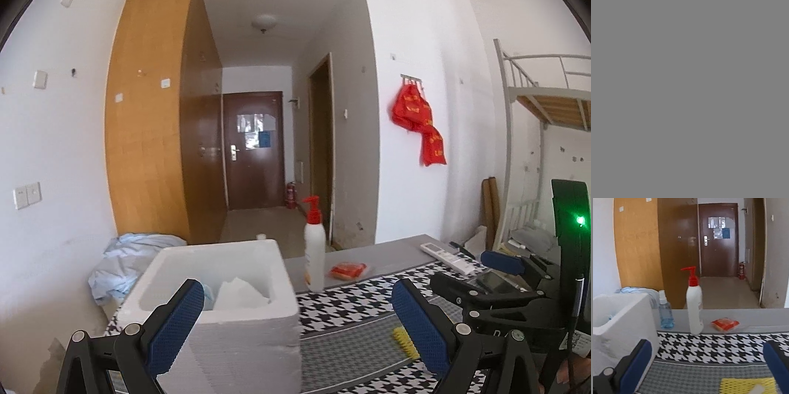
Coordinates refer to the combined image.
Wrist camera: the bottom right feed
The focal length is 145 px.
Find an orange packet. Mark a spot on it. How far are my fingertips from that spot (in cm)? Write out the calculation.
Where the fingertips would meet: pixel (708, 340), depth ≈ 12.9 cm
Orange packet: pixel (725, 324), depth ≈ 43.6 cm
Ahead = object depth - fingertip depth = 43.6 - 12.9 = 30.7 cm
Right of the fingertips ≈ 5.7 cm
Down from the fingertips ≈ 3.6 cm
Straight-line distance = √(ahead² + right² + down²) = √(30.7² + 5.7² + 3.6²) = 31.4 cm
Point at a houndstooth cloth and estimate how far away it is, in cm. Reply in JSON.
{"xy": [707, 347], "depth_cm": 37.6}
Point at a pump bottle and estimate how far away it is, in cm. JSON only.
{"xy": [695, 305], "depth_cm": 39.2}
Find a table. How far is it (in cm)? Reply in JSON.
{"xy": [766, 317], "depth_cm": 50.3}
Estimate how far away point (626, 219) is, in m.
1.213
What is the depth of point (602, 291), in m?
1.220
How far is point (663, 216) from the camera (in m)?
1.326
